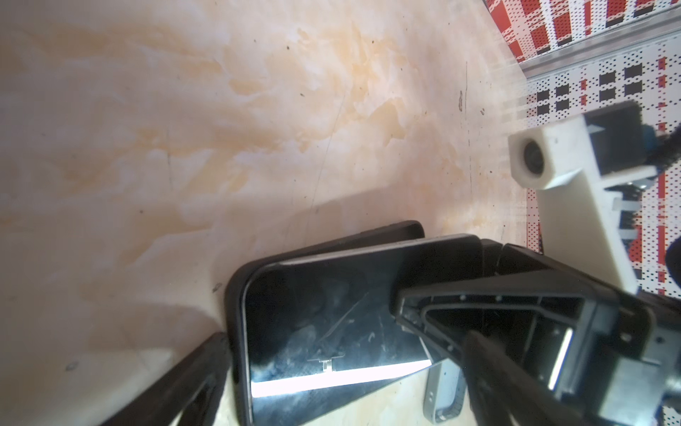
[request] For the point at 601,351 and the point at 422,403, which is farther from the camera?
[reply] point at 422,403
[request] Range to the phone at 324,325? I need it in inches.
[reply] 4.5
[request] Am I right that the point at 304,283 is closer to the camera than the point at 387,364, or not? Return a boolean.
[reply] true
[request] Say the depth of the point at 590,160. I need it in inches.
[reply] 4.5
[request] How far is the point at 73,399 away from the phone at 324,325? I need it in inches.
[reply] 3.2
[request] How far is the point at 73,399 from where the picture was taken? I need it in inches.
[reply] 2.7
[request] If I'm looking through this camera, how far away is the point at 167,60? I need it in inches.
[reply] 3.3
